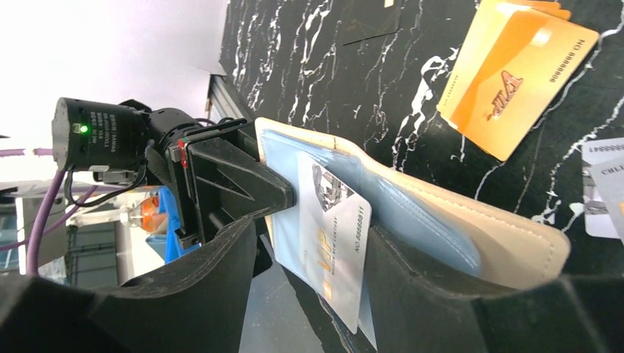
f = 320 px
Which way, and how far, should the hand shift sideways to be centered on the orange credit card at pixel (542, 45)? Give it in mm. No need to be exact. Reply in plain English.
Answer: It comes to 145 millimetres to the right.
Which way, and how far, should the hand shift sideways to be centered on the silver VIP card at pixel (603, 151)? Give it in mm. No need to be exact. Reply in plain English.
Answer: It comes to 163 millimetres to the right.
Along the gripper's pointing direction, how far is the fingertip plane from the silver VIP card at pixel (603, 151)? Give it in mm. No need to be exact. Reply in plain English.
Answer: It's 40 millimetres.
How much further along its pointing direction must the tool tip go to reach the level of the orange credit card at pixel (542, 45)? Give it in mm. No need to be exact. Reply in plain English.
Answer: 105 millimetres from the fingertips.
